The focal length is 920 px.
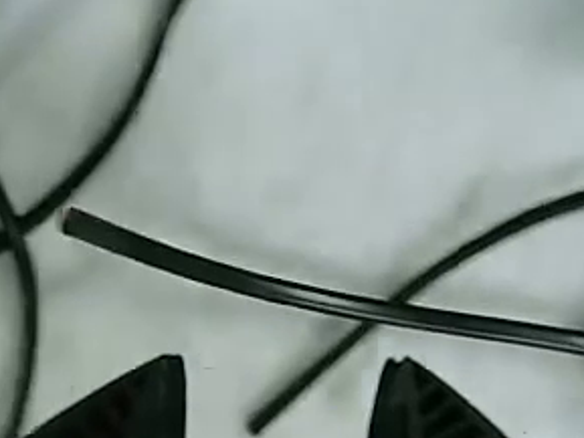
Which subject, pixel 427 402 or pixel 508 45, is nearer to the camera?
pixel 427 402

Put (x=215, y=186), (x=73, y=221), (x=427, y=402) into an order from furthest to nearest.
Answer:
(x=215, y=186)
(x=73, y=221)
(x=427, y=402)

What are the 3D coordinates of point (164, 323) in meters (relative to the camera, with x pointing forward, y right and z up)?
(0.212, -0.030, -0.025)

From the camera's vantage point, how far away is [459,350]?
21.7 cm

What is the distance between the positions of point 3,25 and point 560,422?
0.525ft

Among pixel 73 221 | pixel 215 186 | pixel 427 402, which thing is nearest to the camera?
pixel 427 402

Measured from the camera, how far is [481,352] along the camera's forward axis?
0.713 ft

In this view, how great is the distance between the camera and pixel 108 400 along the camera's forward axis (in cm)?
12.2

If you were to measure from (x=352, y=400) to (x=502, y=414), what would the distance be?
0.114ft

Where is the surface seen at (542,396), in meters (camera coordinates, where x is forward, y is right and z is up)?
(0.218, 0.058, -0.042)

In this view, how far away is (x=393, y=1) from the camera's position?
0.722 ft

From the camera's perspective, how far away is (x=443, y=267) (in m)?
0.21

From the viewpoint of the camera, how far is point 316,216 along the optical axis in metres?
0.22

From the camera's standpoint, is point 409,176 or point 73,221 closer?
point 73,221

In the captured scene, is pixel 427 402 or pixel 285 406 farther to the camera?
pixel 285 406

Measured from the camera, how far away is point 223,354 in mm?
213

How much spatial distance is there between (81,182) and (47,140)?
0.043 feet

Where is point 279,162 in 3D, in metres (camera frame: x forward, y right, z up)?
(0.216, -0.003, 0.013)

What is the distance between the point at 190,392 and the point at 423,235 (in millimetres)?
66

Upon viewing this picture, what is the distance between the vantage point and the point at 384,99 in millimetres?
219

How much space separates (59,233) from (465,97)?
0.329 feet

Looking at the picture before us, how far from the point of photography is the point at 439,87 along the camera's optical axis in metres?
0.22

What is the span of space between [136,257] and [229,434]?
0.160ft
